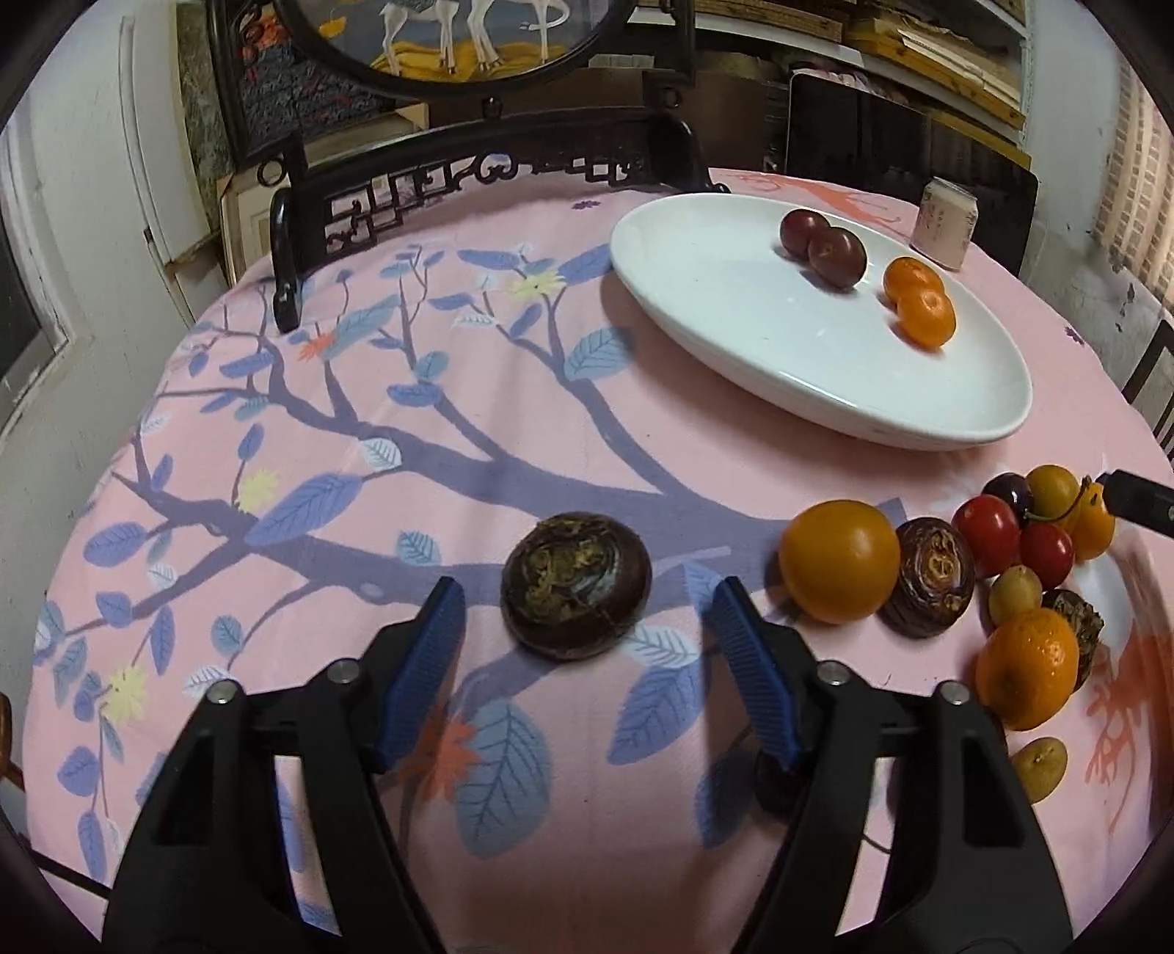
Ignore everything else; how wide is the dark brown wrinkled fruit at (577, 583)? No need to be exact.
37 mm.

how far is it the small dark fruit at (773, 781) to the dark brown wrinkled fruit at (577, 583)
No need to be exact.
77 mm.

